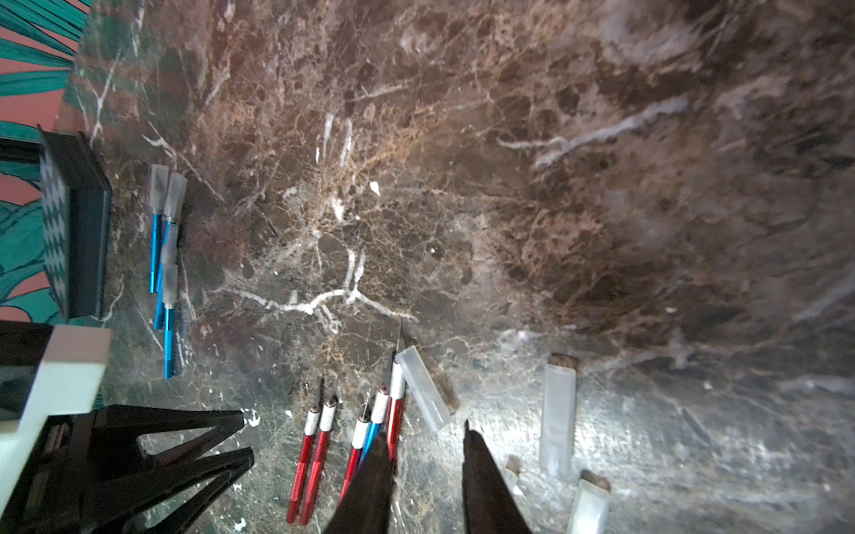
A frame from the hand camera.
Tell me which way, left or right, the TCP should go for the cap located at (558, 415). right
would 5 cm of forward travel leave the gripper short of the cap located at (558, 415)
(yes/no) no
